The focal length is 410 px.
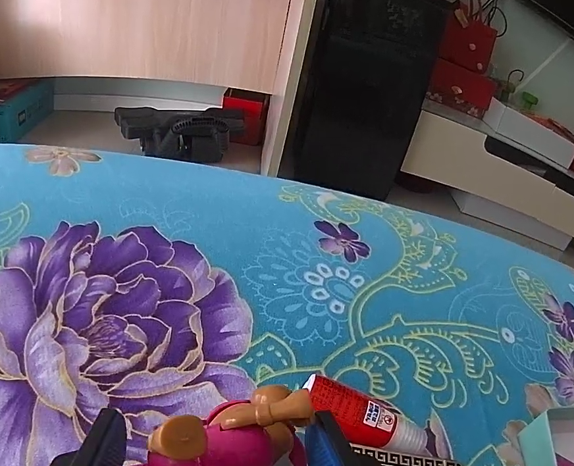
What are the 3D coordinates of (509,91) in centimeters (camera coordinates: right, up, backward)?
(95.0, 62.7, -145.3)

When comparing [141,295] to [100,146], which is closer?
[141,295]

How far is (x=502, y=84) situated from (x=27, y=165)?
1.692 m

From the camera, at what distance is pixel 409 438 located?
186mm

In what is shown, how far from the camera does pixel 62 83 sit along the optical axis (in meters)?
1.397

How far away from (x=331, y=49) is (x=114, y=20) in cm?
70.1

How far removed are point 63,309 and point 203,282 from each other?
0.295 ft

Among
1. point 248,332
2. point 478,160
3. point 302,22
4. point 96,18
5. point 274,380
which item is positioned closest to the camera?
point 274,380

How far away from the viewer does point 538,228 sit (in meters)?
1.476

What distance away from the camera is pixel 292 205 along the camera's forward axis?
34.0cm

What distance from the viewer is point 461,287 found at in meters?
0.316

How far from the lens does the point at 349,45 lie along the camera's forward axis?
106.7 centimetres

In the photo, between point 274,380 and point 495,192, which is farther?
point 495,192

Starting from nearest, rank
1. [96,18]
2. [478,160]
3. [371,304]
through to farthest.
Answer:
[371,304] < [96,18] < [478,160]

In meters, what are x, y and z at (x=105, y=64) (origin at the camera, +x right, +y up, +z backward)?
(-0.589, 0.615, -1.225)

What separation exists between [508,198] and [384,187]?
0.510 m

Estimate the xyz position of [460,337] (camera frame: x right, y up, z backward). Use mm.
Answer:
(130, -70, -272)

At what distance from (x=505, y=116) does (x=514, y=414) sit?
132.7cm

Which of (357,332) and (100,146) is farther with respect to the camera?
(100,146)

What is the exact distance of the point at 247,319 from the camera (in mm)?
238

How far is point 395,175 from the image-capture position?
1311 millimetres

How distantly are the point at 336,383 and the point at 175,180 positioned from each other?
0.744 feet

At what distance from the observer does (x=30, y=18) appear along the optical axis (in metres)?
1.072
